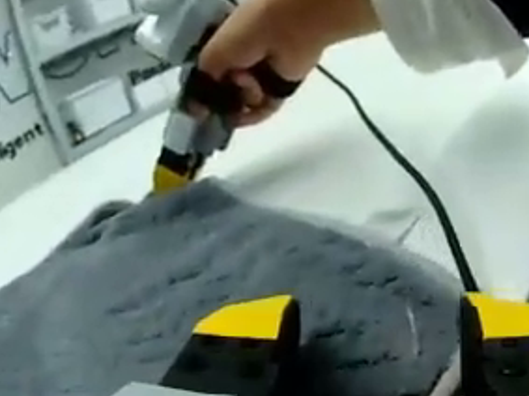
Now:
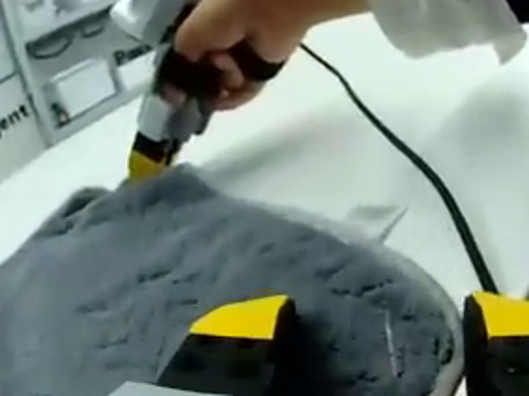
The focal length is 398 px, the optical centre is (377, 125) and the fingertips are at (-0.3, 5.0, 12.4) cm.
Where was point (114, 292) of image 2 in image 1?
[146, 293]
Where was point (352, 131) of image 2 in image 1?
[362, 149]
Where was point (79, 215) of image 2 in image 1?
[106, 225]
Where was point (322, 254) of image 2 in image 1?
[346, 253]
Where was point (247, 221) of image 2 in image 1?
[273, 227]
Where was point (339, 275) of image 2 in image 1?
[362, 270]
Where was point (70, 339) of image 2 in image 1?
[101, 338]
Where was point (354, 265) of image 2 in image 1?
[374, 263]
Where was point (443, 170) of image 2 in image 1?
[445, 187]
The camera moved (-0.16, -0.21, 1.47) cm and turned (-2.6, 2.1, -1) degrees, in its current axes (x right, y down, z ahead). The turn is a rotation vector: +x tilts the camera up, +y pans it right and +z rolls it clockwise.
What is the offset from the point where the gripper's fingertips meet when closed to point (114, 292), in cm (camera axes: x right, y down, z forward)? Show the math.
In image 1: (146, 293)
Lens distortion: too large to triangulate
Depth ≈ 16.4 cm
Right of the camera ≈ -13.9 cm
Down from the camera ≈ 8.9 cm
From the fingertips = (right, down, depth) − fingertips = (-13.9, 8.9, 16.4) − (-0.3, 5.0, 12.4) = (-13.6, 3.9, 4.0) cm
If I closed now, would that point be between the fingertips? no
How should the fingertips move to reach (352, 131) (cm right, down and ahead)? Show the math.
In image 1: (362, 149)
Lens distortion: small
With the camera's turn undone = (362, 149) rotated by (2.6, -2.1, 1) degrees = (347, 131)
Parallax in x = 347 − 352 = -5 px, too small to triangulate
Depth ≈ 29.6 cm
Right of the camera = (x − centre x) × depth ÷ focal length = (352 − 377) × 29.6 ÷ 398 = -1.9 cm
Down from the camera = (y − centre y) × depth ÷ focal length = (131 − 125) × 29.6 ÷ 398 = 0.4 cm
From the fingertips = (right, down, depth) − fingertips = (-1.9, 0.4, 29.6) − (-0.3, 5.0, 12.4) = (-1.6, -4.6, 17.2) cm
If I closed now, would that point be between the fingertips? no
